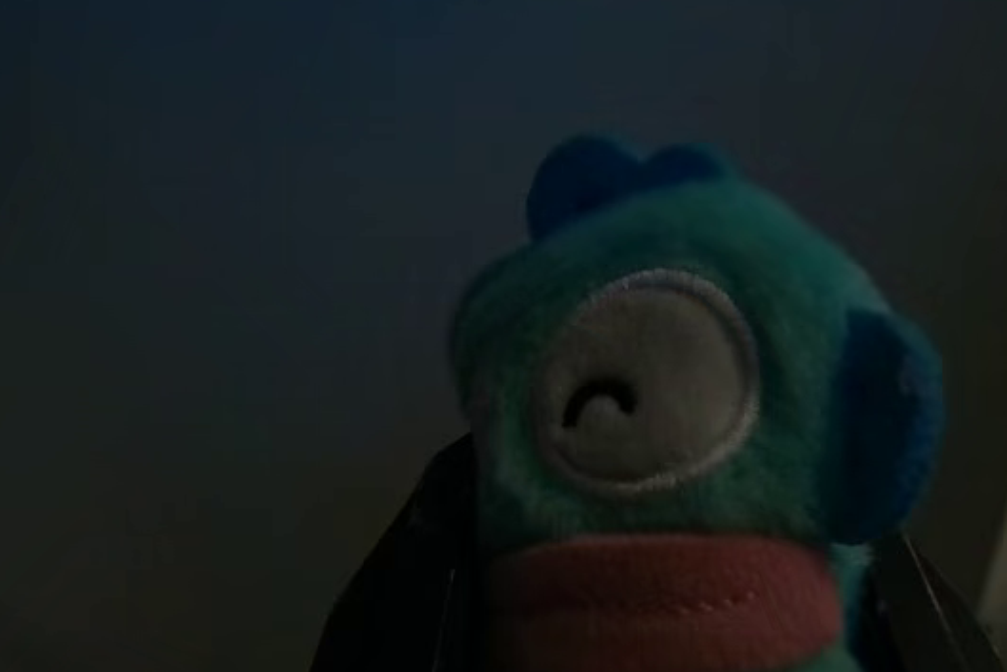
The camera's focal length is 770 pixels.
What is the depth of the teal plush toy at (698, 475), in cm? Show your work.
Physical size ~ 4.3 cm
Edges: (480, 475), (928, 475)
Size in the image = 928 - 480 = 448 px
Depth = focal length * physical size / size in the image = 770 * 4.3 / 448 = 7.4 cm
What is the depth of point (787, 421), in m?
0.07
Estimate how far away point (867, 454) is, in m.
0.07
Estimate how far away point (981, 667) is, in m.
0.07
